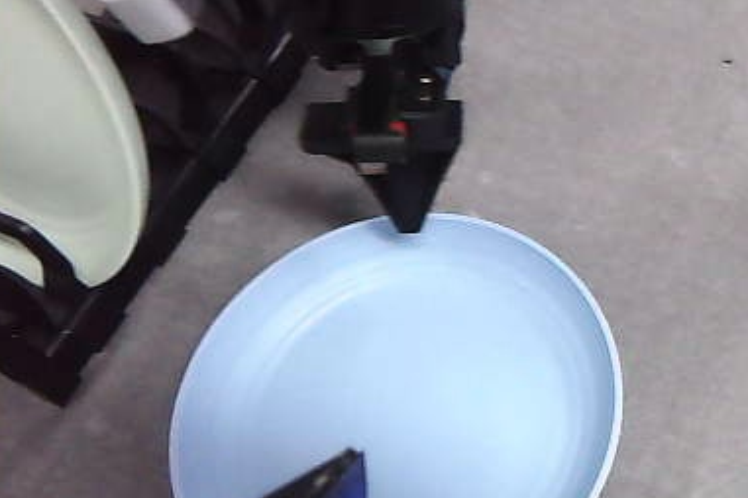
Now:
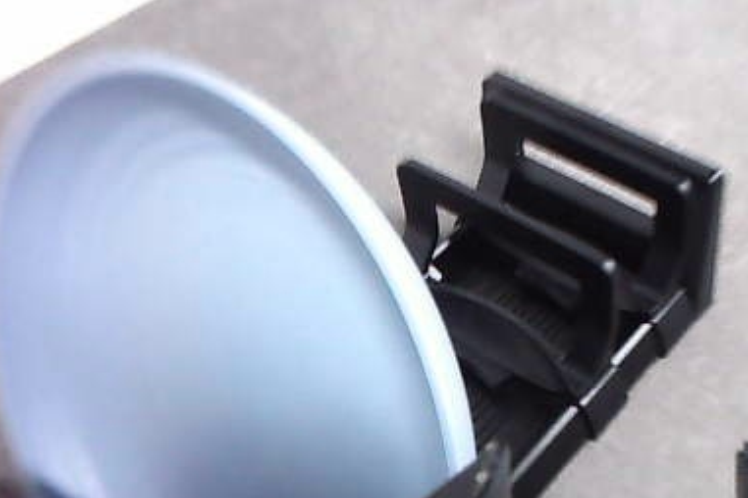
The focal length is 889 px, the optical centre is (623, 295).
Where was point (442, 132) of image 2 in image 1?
out of view
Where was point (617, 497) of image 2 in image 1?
out of view
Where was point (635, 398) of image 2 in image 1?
out of view
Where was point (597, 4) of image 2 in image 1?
out of view
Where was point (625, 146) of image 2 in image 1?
out of view
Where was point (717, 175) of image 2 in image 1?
out of view
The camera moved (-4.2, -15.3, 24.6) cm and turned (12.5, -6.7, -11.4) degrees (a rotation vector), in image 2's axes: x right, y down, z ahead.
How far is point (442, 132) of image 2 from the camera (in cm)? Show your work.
In image 1: out of view, so can't triangulate
Estimated depth ~ 48.0 cm
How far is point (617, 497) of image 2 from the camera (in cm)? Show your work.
In image 1: out of view, so can't triangulate
Estimated depth ~ 34.0 cm
